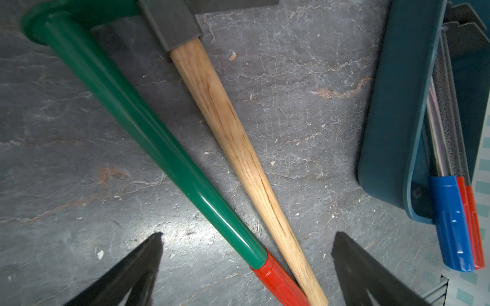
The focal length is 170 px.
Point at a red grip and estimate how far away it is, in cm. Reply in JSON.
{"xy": [278, 282], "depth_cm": 18.0}
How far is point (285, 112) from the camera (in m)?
0.20
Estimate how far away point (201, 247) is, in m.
0.17
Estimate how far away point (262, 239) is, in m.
0.20
